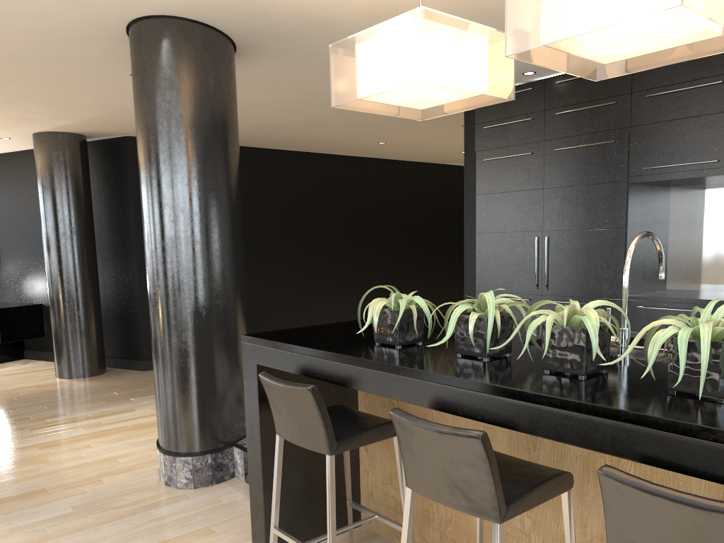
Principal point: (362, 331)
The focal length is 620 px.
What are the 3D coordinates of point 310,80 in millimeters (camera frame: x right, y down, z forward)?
(-403, -1968, 4906)

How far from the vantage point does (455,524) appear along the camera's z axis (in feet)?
9.01

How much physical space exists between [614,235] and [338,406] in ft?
9.61

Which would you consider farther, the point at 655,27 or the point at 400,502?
the point at 400,502

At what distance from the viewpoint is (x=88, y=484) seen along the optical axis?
3940 millimetres

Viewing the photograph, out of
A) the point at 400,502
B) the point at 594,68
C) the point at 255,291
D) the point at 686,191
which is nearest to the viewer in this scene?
the point at 594,68

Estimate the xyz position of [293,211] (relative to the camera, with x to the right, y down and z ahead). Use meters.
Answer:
(-0.95, -1.66, 8.64)

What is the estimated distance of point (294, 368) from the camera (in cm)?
254

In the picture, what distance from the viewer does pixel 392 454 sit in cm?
302

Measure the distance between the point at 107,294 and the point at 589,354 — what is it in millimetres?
6942

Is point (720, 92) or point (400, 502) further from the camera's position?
point (720, 92)

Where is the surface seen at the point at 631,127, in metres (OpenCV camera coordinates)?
(1.94, -1.46, 4.49)

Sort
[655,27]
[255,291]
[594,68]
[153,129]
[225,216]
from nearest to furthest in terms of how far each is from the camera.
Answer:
[655,27] → [594,68] → [153,129] → [225,216] → [255,291]

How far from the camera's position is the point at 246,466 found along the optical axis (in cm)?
387

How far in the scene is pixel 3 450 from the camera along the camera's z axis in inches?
184

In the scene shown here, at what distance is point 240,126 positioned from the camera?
6.71 m

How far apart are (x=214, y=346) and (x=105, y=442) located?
164 centimetres

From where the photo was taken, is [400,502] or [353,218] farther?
[353,218]

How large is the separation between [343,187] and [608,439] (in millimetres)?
8057

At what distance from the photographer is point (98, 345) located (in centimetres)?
729

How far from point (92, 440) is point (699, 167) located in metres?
4.80

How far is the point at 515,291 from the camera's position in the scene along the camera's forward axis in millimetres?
5415

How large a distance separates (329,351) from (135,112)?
2242 millimetres
